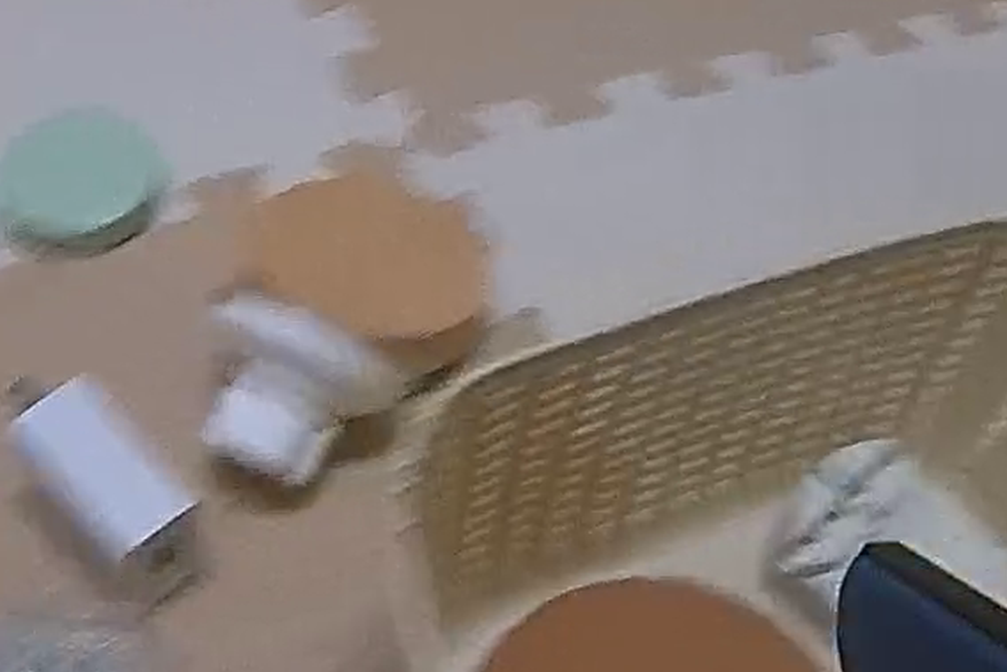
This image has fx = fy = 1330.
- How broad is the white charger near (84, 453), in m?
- Around 0.025 m
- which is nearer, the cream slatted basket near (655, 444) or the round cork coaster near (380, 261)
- The cream slatted basket
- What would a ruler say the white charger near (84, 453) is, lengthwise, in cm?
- Around 5.9 cm
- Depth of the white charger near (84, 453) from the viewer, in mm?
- Around 304 mm
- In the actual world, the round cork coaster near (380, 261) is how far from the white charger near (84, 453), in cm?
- Around 10.3 cm
